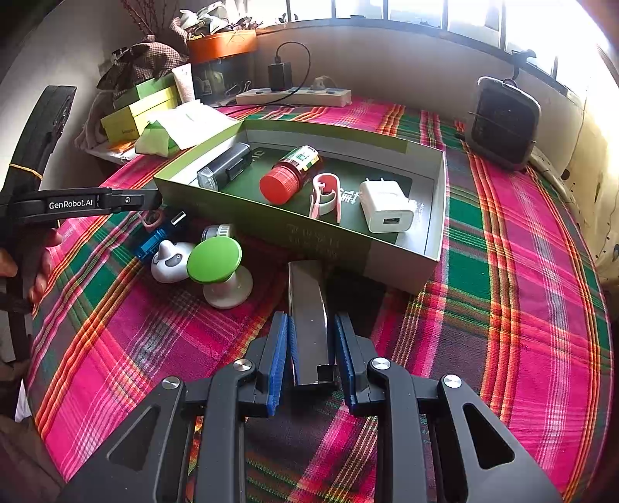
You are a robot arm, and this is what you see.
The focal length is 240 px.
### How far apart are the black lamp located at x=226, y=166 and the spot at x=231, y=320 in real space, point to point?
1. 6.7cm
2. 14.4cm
2. 14.4cm

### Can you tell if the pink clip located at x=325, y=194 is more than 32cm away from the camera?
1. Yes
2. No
2. No

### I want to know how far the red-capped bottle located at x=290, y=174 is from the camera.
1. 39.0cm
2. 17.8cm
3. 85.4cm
2. 17.8cm

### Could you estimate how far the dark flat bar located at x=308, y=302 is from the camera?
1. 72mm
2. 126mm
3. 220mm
2. 126mm

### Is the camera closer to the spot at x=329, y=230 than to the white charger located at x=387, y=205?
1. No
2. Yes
2. Yes

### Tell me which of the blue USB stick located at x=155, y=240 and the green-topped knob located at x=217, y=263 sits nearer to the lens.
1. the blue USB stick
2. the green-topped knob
2. the green-topped knob

